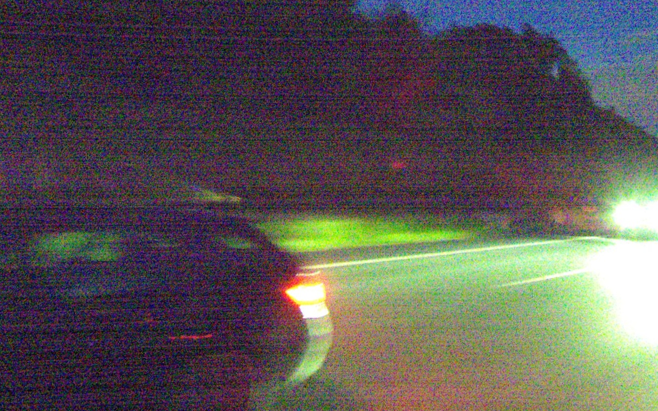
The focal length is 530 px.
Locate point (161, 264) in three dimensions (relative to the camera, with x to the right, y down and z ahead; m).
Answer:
(-1.23, 0.41, 3.95)

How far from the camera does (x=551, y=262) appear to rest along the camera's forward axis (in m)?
12.0

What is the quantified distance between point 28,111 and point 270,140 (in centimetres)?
892

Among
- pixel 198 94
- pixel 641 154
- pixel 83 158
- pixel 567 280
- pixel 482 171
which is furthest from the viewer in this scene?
pixel 641 154

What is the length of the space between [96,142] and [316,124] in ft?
37.2

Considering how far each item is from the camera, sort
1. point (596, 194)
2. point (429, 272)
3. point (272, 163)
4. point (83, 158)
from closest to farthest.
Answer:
point (429, 272) → point (83, 158) → point (272, 163) → point (596, 194)

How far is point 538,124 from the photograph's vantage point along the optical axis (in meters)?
55.1

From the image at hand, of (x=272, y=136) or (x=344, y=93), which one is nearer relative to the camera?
(x=272, y=136)

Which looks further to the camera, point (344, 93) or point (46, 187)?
point (344, 93)

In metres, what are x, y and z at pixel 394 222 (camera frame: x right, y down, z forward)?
(2.46, 0.59, 19.75)

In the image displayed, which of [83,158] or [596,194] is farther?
[596,194]

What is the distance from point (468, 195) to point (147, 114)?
15.6 meters

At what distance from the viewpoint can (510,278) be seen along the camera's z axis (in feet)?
31.4

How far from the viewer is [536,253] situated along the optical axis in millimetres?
13687

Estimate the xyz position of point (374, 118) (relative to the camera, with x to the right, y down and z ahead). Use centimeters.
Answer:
(274, -497, 3118)

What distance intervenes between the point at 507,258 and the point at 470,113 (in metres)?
26.7

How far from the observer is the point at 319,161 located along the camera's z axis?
22.9 m

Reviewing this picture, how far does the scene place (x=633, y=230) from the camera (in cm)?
2025

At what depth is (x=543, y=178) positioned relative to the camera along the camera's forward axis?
32.4m

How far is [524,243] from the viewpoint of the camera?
16.5 metres

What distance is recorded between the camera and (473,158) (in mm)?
30811

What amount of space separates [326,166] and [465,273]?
13.0 meters

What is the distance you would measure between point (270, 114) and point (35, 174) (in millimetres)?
11536
